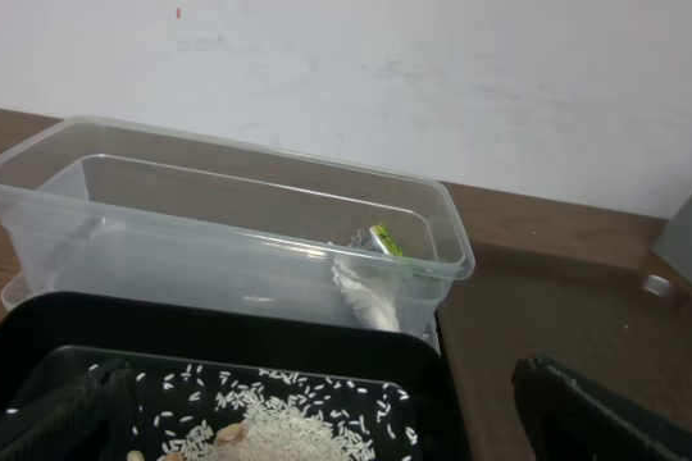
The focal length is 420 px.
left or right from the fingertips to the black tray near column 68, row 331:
Left.
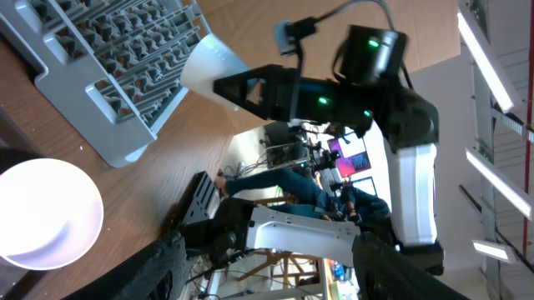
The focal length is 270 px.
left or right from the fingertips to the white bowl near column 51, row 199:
Left.
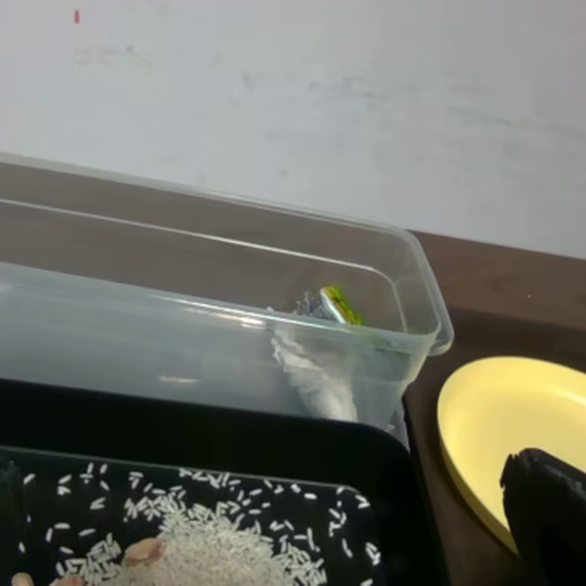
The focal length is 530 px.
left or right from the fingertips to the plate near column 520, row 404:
Right.
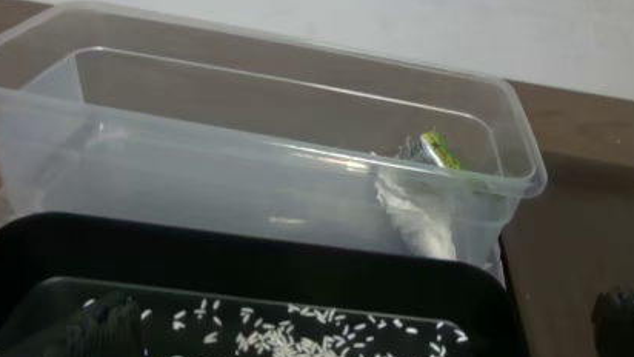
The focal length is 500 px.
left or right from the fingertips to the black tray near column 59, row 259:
Left.
